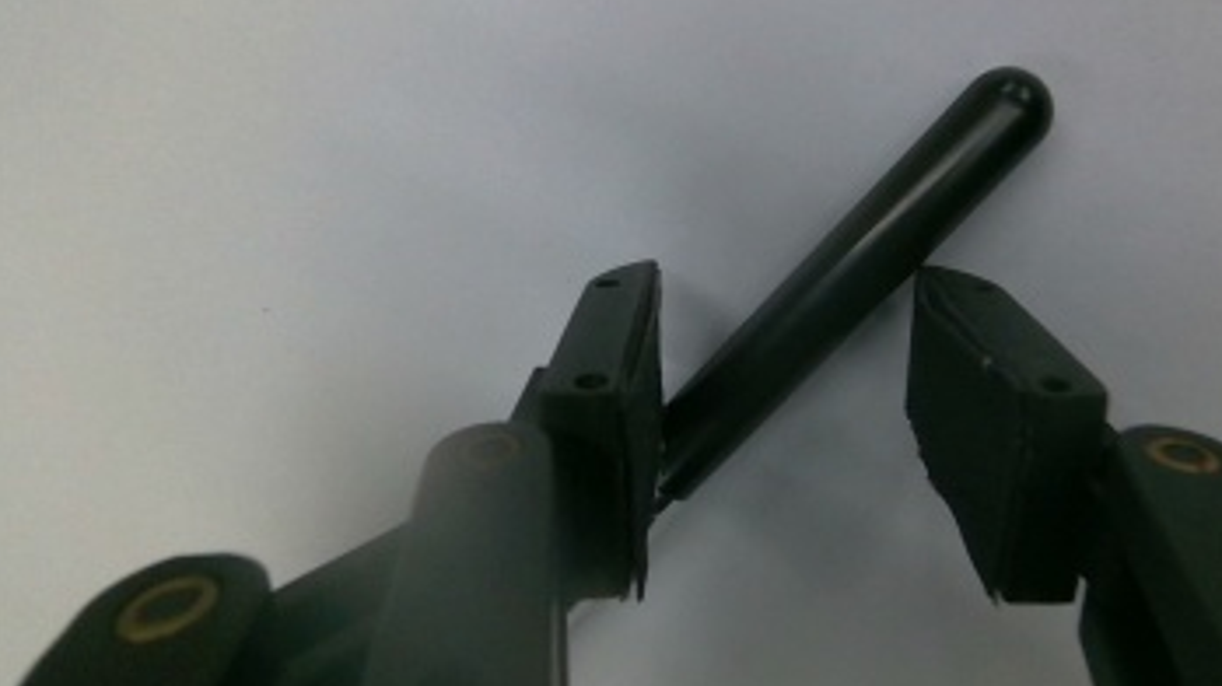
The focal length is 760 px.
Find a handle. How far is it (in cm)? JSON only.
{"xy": [856, 271], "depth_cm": 10.1}
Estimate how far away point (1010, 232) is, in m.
0.105
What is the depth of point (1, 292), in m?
0.140
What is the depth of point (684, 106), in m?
0.112
